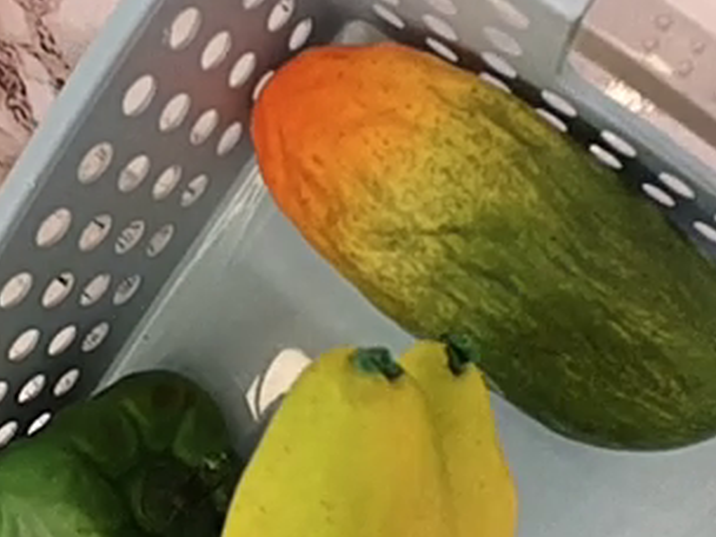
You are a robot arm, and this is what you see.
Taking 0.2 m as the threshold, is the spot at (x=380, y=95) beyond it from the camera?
no
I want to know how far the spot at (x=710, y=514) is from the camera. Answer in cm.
19.0 cm
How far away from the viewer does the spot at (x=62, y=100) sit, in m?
0.129 m
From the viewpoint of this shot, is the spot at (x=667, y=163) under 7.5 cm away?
no
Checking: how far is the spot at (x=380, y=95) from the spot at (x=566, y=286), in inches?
2.0 in
